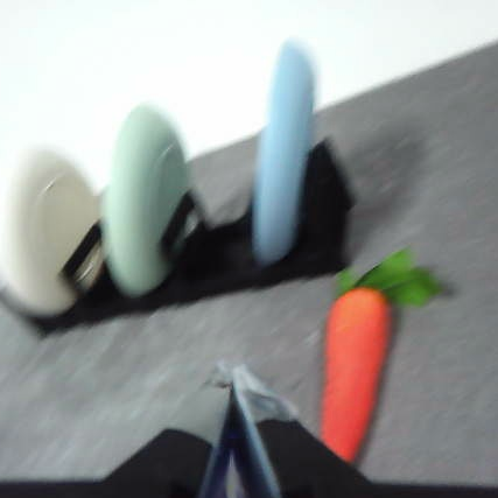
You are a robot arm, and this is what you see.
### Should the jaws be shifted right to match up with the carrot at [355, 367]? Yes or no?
yes

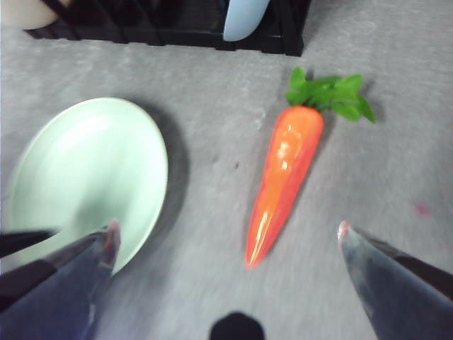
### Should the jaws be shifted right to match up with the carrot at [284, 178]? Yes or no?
yes

